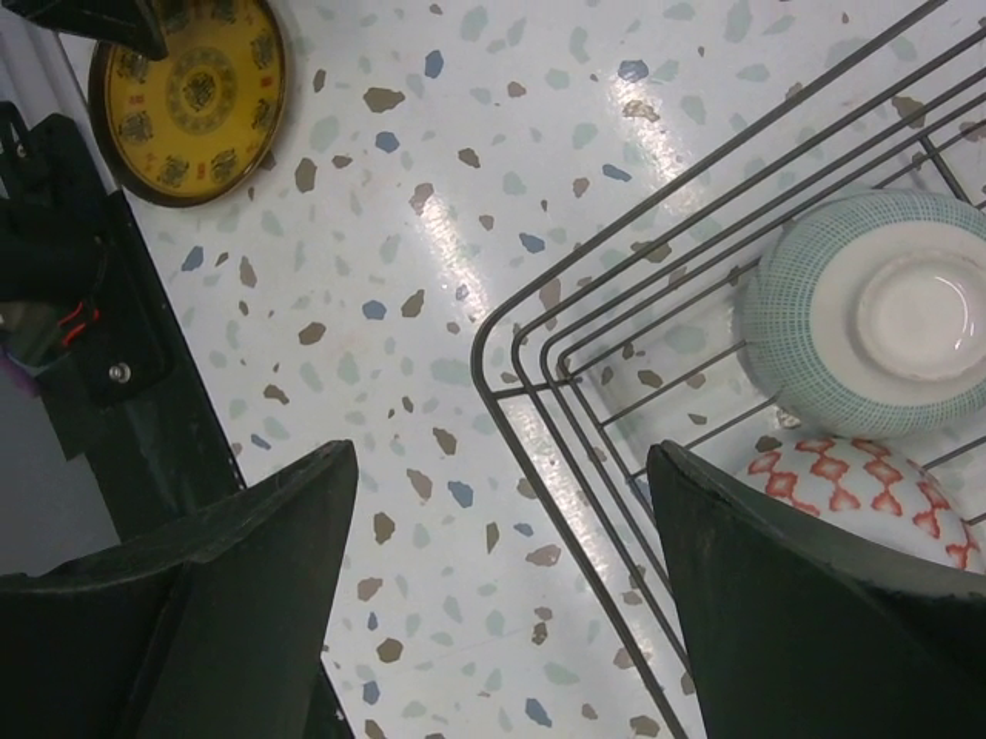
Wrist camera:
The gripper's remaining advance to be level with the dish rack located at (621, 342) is 141 mm.
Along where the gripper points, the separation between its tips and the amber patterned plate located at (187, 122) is 299 mm.
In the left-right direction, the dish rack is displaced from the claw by 63 mm to the right.
